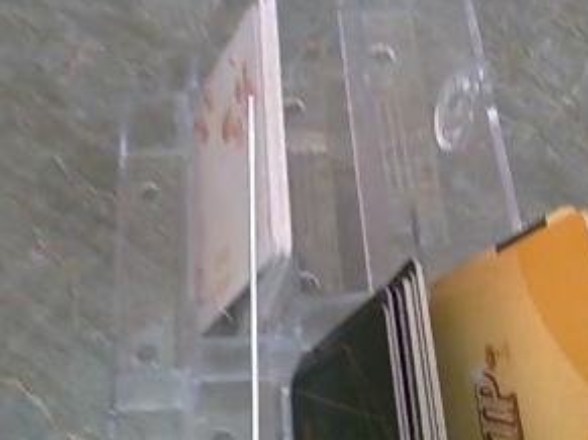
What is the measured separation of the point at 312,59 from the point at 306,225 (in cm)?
7.7

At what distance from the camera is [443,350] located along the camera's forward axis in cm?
16.8

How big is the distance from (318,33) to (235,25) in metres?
0.034

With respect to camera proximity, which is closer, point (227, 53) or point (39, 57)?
point (227, 53)

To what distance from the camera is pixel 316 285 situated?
0.268 metres

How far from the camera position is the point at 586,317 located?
143 millimetres

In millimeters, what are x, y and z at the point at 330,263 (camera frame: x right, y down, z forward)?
(12, 15, 274)

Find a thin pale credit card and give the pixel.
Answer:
[257,418]

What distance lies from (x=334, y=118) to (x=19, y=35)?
13.2 centimetres

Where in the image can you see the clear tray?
(168,378)

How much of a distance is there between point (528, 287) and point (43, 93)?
0.719 ft

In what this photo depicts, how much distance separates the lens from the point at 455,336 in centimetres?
16.5

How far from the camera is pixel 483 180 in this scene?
0.970 feet

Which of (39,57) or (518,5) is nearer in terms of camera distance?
(39,57)

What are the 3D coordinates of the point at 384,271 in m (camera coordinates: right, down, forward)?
(0.031, 0.018, 0.273)

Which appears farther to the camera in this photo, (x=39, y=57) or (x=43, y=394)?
(x=39, y=57)

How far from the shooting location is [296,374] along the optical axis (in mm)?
197

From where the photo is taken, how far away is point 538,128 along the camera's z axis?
0.310 metres

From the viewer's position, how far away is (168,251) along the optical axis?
27.4 centimetres
